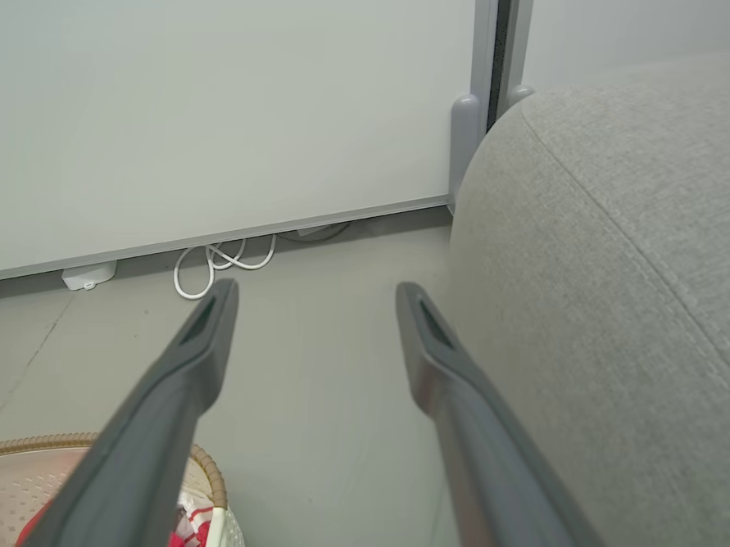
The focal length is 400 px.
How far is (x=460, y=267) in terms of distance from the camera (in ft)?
1.286

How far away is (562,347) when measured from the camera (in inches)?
8.41

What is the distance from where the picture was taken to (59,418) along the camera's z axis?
528 mm

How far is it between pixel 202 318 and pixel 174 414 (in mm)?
26

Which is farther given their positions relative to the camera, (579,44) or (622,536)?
(579,44)

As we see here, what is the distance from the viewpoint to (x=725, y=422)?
139 millimetres

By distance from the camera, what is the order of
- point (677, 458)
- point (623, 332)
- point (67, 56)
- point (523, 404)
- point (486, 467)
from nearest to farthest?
point (486, 467) → point (677, 458) → point (623, 332) → point (523, 404) → point (67, 56)

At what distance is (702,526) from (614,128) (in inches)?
8.31

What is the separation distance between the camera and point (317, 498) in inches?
17.23

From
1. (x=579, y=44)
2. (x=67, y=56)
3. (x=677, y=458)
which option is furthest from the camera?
(x=579, y=44)

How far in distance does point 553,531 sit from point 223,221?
27.10 inches

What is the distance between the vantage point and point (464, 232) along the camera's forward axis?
0.376 meters

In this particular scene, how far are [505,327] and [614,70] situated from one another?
22.4 centimetres

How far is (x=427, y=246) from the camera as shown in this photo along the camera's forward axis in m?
0.733

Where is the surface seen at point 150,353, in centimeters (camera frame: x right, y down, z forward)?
(-34.0, 12.7, 60.4)

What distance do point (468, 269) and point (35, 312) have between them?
2.631 feet

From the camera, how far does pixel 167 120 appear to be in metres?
0.548

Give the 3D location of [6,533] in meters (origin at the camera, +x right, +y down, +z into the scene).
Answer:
(-0.367, 0.269, 0.359)

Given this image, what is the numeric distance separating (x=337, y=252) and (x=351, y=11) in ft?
1.258

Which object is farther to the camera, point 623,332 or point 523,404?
point 523,404

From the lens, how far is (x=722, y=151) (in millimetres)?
207

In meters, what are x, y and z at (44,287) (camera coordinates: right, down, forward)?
(-0.661, 0.028, 0.754)
